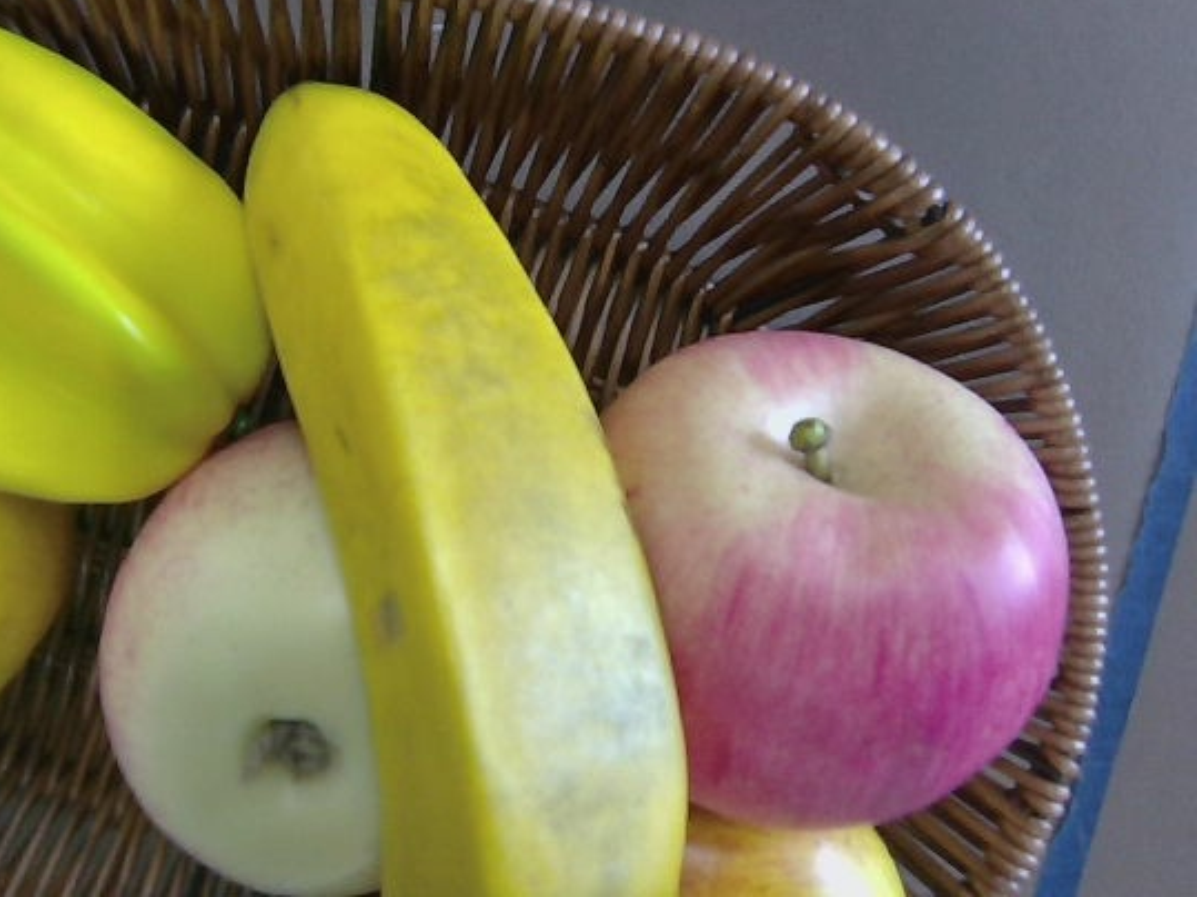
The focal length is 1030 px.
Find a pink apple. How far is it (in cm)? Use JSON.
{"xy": [864, 620], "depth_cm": 14.2}
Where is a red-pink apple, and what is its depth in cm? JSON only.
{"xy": [232, 687], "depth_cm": 15.5}
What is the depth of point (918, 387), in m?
0.169
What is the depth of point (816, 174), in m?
0.188
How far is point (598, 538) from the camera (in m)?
0.142
